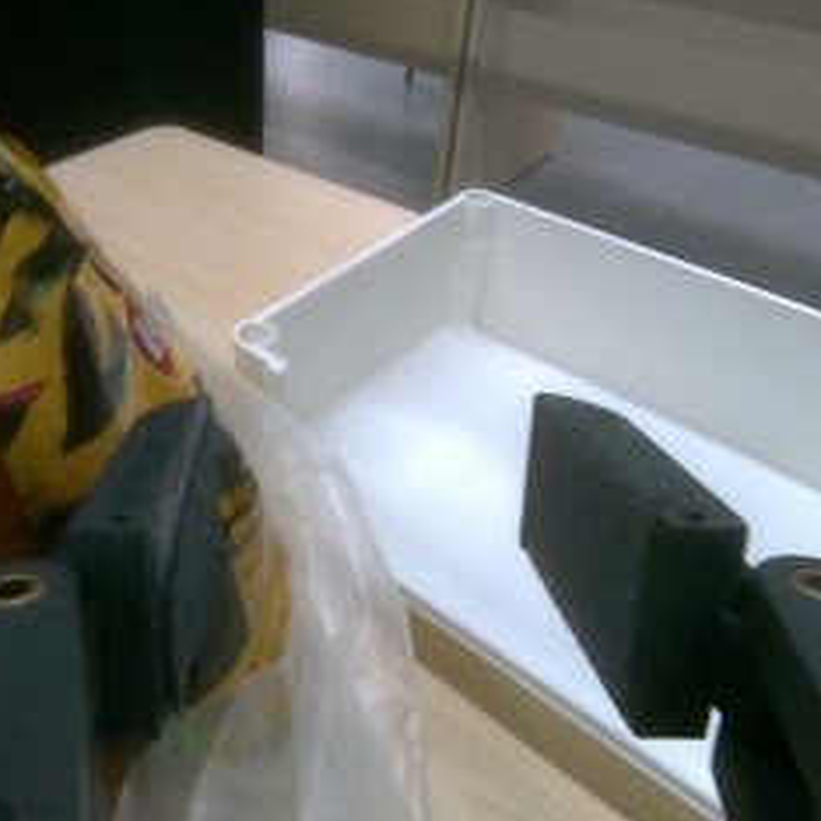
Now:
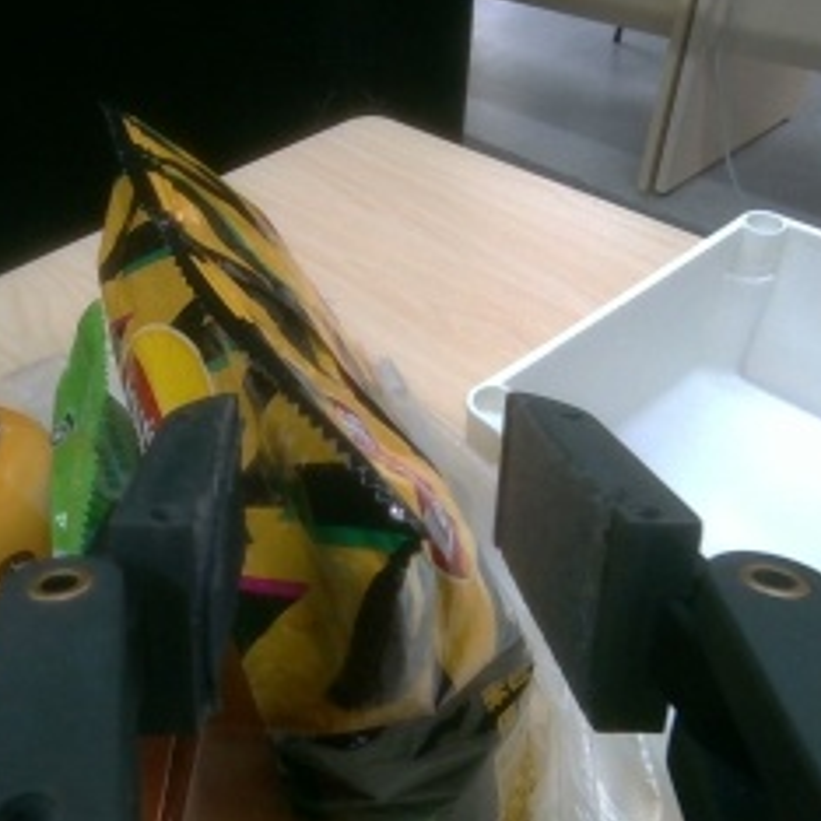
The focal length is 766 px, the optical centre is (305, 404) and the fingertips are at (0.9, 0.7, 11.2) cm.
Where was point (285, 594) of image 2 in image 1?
[28, 398]
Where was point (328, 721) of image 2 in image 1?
[63, 467]
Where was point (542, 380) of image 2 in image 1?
[299, 321]
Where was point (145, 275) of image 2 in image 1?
out of view
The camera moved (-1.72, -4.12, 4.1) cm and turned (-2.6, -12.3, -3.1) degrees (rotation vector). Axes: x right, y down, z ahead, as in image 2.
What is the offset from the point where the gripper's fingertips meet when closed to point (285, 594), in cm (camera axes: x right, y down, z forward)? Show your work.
In image 1: (28, 398)
Lens distortion: small
Without the rotation = (28, 398) rotated by (2.6, 12.3, 3.1) degrees = (204, 354)
Disparity in y = 354 - 594 = -240 px
Pixels from centre = 354 - 404 = -50 px
Depth = (focal length × move down - pixels from centre × move ahead) / disparity = (766 × (-4.12) - (-50) × 4.1) / (-240) = (-3155.92 - (-205)) / (-240) = -2950.92 / (-240) = 12.3 cm
Right of the camera = (x - centre x) × depth / focal length = (285 - 305) × 12.3 / 766 = -0.3 cm
Down from the camera = (y - centre y) × depth / focal length = (594 - 404) × 12.3 / 766 = 3.1 cm
From the fingertips = (right, down, depth) - fingertips = (-0.3, 3.1, 12.3) - (0.9, 0.7, 11.2) = (-1.2, 2.4, 1.1) cm
Between the fingers? no
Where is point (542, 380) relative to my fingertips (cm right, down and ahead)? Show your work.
In image 1: (299, 321)
Lens distortion: small
Without the rotation = (299, 321) rotated by (2.6, 12.3, 3.1) degrees = (472, 288)
Disparity in y = 288 - 380 = -92 px
Pixels from centre = 288 - 404 = -116 px
Depth = (focal length × move down - pixels from centre × move ahead) / disparity = (766 × (-4.12) - (-116) × 4.1) / (-92) = (-3155.92 - (-475.6)) / (-92) = -2680.32 / (-92) = 29.1 cm
Right of the camera = (x - centre x) × depth / focal length = (542 - 305) × 29.1 / 766 = 9.0 cm
Down from the camera = (y - centre y) × depth / focal length = (380 - 404) × 29.1 / 766 = -0.9 cm
From the fingertips = (right, down, depth) - fingertips = (9.0, -0.9, 29.1) - (0.9, 0.7, 11.2) = (8.1, -1.6, 17.9) cm
Between the fingers? no
